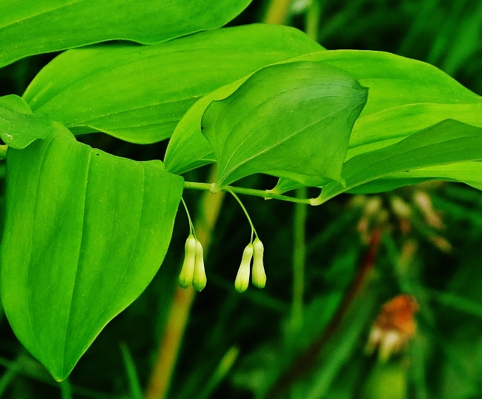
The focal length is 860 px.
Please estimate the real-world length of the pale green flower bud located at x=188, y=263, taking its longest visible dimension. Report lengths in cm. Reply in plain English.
I'd say 1.5 centimeters.
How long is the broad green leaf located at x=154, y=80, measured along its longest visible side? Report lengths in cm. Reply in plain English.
9.0 centimeters end to end.
